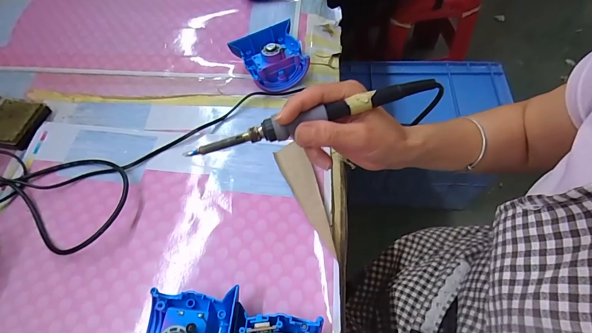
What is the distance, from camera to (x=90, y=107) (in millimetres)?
448

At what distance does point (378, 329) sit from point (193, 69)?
46.8cm

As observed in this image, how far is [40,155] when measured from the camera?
0.41 metres

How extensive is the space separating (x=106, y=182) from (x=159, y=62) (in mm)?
207

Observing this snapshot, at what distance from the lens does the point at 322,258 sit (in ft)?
1.08

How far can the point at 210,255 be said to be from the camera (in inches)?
13.25

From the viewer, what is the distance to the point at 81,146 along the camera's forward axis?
413mm

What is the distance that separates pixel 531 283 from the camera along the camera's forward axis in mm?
207

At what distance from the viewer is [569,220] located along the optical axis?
0.20 m

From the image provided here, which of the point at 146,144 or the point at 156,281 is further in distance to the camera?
the point at 146,144

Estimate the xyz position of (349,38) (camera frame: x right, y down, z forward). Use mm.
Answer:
(190, -458, 1146)

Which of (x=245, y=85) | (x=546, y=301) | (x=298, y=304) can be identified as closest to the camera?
(x=546, y=301)

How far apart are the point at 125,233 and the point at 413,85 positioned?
33.1 centimetres

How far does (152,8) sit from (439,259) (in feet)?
1.93

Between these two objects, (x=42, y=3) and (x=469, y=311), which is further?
(x=42, y=3)

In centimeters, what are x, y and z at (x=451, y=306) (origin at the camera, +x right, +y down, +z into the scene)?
(18.1, 16.2, 37.3)

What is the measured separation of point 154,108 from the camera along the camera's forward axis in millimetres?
440

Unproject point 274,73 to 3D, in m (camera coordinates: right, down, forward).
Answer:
(-0.030, -0.128, 0.441)

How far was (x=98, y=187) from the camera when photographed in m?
0.39

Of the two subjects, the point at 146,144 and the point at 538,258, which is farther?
the point at 146,144

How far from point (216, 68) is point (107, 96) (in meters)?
0.16

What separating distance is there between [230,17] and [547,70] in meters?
1.54

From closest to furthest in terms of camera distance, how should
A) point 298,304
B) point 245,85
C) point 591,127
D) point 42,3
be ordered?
point 591,127, point 298,304, point 245,85, point 42,3
